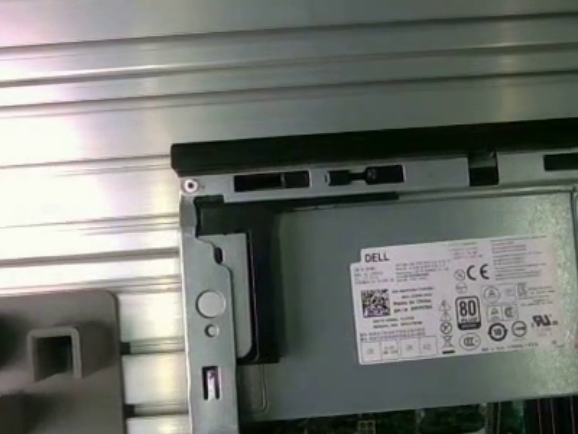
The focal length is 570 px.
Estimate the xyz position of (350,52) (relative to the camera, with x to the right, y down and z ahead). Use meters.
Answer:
(0.041, -0.108, 0.380)

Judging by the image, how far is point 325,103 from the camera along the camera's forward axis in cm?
37.7

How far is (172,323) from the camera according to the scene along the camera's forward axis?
365 mm

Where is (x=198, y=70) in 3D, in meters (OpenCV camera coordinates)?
(-0.059, -0.096, 0.379)

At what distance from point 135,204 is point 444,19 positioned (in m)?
0.238

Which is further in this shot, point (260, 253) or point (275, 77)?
point (275, 77)

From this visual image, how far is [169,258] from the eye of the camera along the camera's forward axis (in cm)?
36.9

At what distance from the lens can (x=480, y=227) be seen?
212 mm

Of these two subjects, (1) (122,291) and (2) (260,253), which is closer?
(2) (260,253)

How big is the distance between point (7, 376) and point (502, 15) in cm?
39.8

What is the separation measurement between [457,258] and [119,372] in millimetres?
240

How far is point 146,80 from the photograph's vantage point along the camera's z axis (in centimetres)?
37.8

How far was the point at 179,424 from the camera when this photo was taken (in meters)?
0.360

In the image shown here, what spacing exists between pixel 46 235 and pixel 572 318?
308 mm

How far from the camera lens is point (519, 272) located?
21.1cm

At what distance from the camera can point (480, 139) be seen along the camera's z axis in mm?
204

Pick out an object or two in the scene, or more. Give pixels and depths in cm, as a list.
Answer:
- grey fixture (35,415): 35.6 cm
